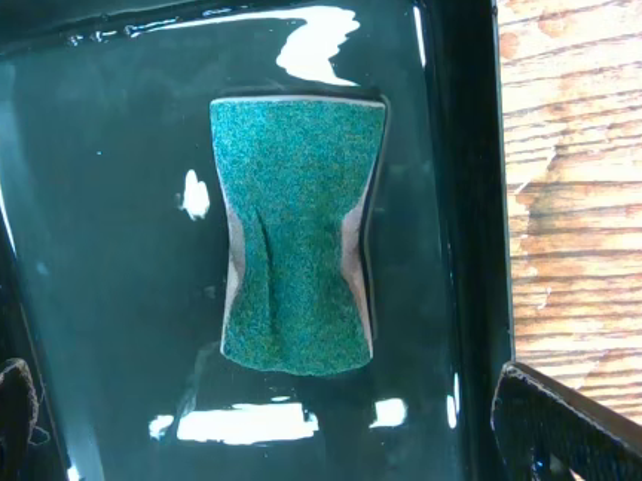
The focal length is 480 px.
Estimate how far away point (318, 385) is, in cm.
19.6
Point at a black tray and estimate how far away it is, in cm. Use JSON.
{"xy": [43, 86], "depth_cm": 18.2}
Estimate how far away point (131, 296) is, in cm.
19.6
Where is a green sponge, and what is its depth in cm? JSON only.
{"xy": [297, 144], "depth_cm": 15.0}
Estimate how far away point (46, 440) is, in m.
0.21
